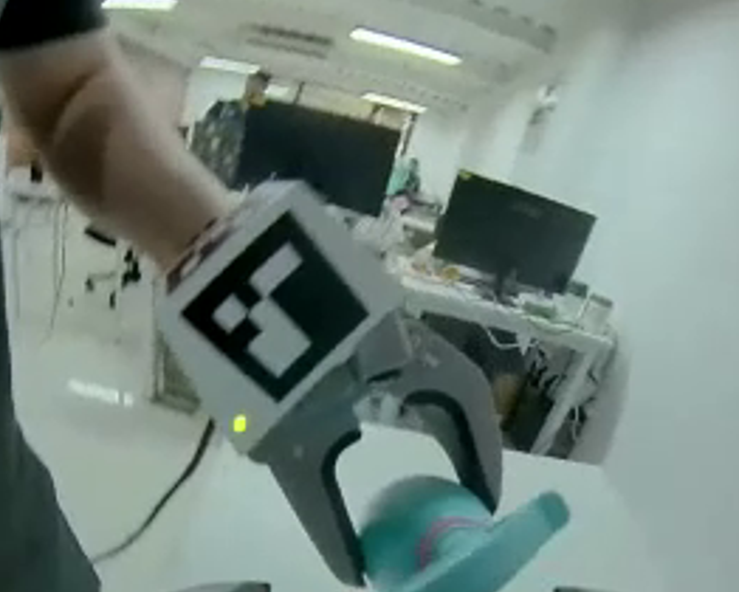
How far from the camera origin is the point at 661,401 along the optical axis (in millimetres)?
1313

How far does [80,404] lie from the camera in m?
1.664

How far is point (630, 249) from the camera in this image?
1764 millimetres

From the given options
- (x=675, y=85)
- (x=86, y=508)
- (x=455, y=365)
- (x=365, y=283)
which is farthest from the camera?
(x=675, y=85)

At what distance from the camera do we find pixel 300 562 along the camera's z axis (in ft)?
1.172

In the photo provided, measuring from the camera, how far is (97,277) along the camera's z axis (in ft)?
9.299

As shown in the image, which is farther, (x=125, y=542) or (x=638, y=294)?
(x=638, y=294)

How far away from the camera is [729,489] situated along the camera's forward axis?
2.926 feet

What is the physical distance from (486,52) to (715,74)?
3826mm

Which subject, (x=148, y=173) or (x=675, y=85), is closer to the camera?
(x=148, y=173)

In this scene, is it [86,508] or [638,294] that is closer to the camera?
[86,508]

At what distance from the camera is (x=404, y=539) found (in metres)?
0.179

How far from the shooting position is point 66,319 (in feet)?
7.568

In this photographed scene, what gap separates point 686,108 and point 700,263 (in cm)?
77.3

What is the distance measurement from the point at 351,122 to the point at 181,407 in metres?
1.404

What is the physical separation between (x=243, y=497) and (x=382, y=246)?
1.283 meters

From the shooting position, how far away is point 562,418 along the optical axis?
5.516 ft

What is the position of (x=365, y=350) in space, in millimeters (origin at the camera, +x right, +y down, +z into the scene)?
(-2, 24, 186)

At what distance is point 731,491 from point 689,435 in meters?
0.262

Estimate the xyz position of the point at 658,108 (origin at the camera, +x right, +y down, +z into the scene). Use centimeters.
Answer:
(135.1, -96.1, 176.1)

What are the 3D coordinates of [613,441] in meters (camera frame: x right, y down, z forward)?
(1.012, 0.576, 1.515)

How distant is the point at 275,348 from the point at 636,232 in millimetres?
2051

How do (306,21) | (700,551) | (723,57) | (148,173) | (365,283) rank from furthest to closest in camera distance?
(306,21) → (723,57) → (700,551) → (148,173) → (365,283)
